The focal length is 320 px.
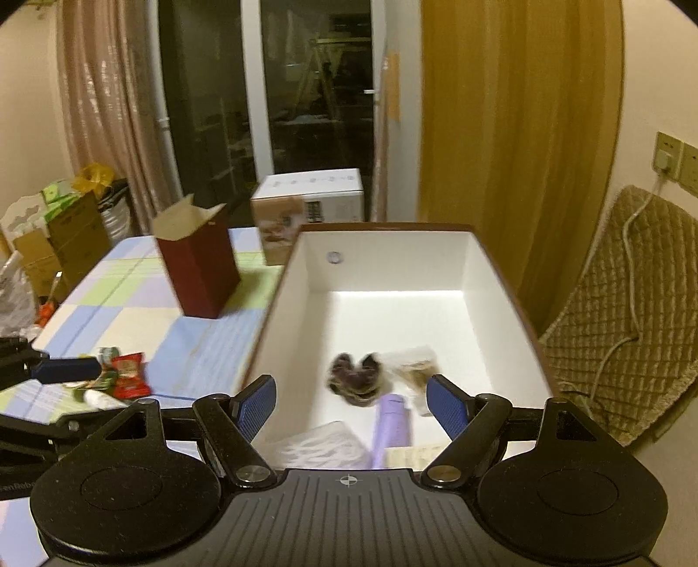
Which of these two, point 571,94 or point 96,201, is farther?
point 96,201

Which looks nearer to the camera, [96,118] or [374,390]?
[374,390]

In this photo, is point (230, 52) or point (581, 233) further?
point (230, 52)

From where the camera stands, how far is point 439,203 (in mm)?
665

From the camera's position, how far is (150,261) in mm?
627

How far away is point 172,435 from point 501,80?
71.8 centimetres

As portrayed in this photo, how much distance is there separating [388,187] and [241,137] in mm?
943

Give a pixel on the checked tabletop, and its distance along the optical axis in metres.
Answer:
(143, 309), 0.498 metres

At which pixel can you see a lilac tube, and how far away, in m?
(392,425), 0.297 m

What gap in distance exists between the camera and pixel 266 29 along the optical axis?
1.185m

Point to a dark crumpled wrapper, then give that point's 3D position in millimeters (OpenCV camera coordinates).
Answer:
[355,379], at (7, 82, 339)

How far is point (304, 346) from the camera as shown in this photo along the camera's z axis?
41.9cm

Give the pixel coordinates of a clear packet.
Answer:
(414, 366)

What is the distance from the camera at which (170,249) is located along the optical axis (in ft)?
1.308

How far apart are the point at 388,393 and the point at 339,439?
0.071 metres

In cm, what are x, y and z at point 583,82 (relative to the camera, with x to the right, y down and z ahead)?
(51.1, -47.7, 44.7)

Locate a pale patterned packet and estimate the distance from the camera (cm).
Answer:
(323, 445), 27.9 cm

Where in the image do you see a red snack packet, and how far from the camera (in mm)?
[128, 377], 350 mm

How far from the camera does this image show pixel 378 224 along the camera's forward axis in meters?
0.442

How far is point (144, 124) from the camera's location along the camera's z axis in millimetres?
1247

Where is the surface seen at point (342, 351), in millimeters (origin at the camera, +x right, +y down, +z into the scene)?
(-7, 63, 414)

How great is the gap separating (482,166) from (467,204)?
0.304ft

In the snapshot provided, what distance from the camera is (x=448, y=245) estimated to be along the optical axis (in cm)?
44.5
